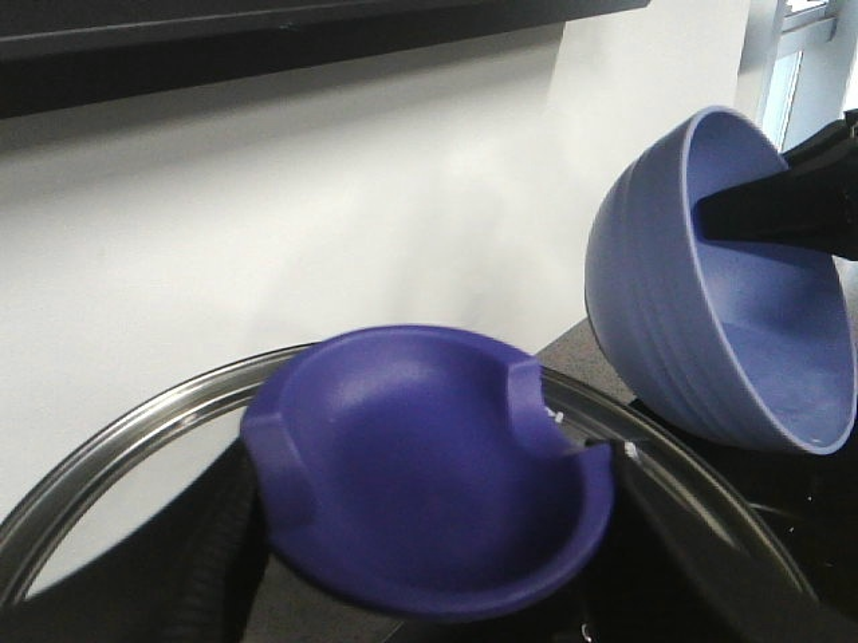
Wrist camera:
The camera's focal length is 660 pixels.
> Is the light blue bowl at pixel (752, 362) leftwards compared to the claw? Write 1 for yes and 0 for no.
0
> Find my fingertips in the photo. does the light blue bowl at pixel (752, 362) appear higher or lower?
higher
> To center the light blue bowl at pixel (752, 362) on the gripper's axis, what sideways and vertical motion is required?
right: 15.4cm and down: 6.7cm
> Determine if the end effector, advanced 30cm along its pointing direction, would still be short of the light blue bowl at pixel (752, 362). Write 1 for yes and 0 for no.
0
